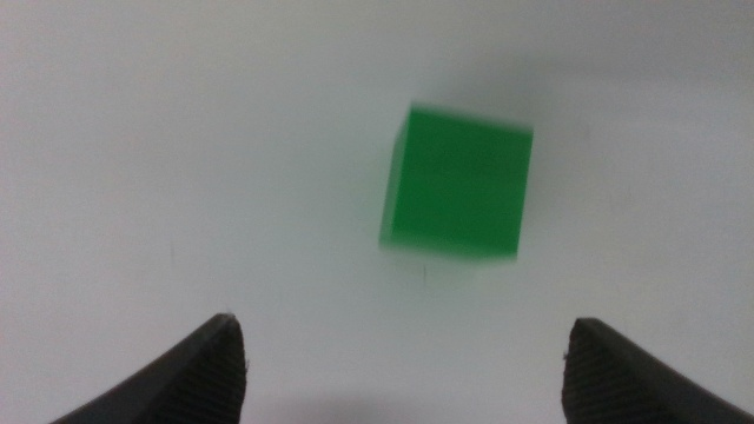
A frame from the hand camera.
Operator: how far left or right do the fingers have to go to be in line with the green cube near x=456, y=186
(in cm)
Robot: Something like 2.4 cm to the right.
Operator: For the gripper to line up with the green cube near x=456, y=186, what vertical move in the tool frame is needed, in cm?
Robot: Shift 1.1 cm up to line up.
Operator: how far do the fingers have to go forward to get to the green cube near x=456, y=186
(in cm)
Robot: I'd say 9.4 cm.
